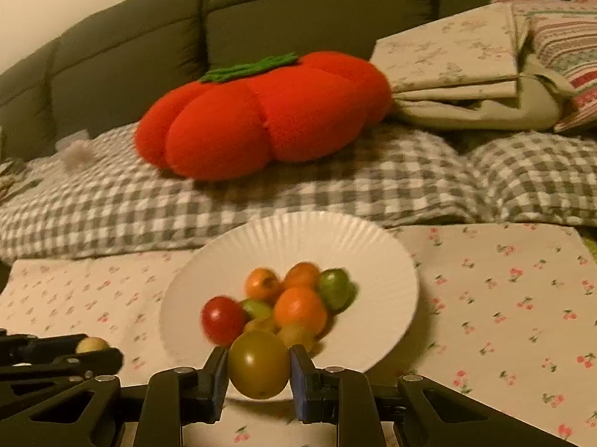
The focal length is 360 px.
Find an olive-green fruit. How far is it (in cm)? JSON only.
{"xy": [259, 364], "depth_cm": 12.9}
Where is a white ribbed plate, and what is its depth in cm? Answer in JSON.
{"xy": [376, 273], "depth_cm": 29.0}
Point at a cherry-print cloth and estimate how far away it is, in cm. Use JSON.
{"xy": [525, 311], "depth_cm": 24.1}
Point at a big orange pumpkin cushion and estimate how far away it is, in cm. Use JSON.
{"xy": [266, 114], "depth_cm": 36.7}
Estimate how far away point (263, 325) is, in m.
0.268
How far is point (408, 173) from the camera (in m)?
0.377
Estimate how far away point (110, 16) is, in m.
0.840
